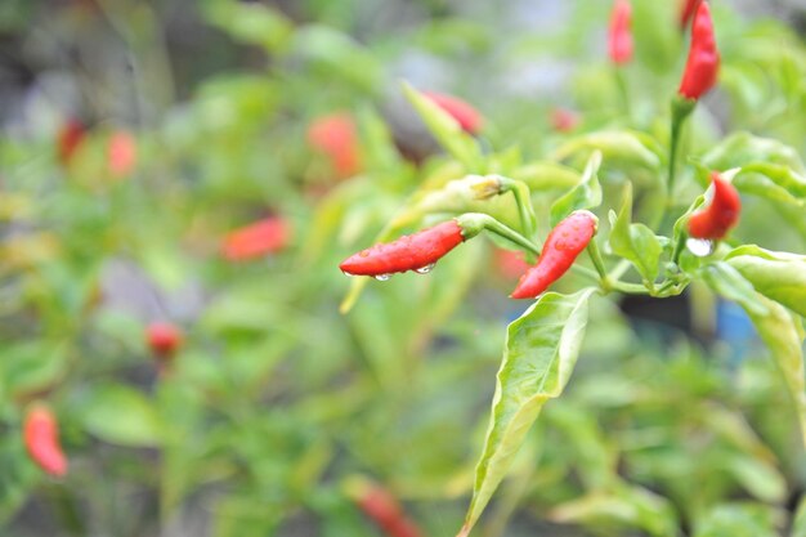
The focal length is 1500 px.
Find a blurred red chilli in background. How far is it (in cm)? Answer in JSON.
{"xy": [256, 240], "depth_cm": 62.3}
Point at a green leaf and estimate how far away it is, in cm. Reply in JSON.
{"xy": [613, 148], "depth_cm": 40.4}
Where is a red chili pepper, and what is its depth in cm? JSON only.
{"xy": [406, 251], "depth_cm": 33.9}
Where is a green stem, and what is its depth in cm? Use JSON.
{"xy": [599, 264], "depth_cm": 35.8}
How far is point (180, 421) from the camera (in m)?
0.533
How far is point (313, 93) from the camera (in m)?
0.678
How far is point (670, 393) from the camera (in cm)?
53.8
